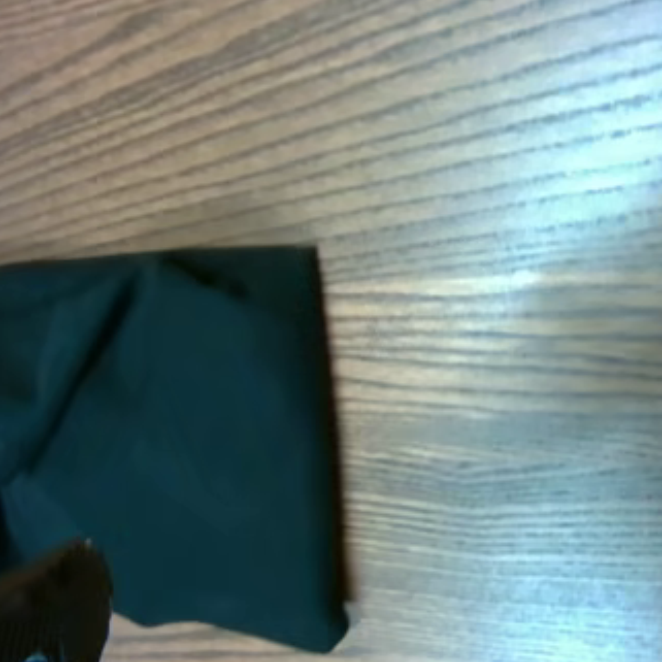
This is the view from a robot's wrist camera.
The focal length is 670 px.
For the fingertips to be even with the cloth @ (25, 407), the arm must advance 0.190 m.
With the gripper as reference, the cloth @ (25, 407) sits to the left.
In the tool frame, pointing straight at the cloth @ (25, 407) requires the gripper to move down.
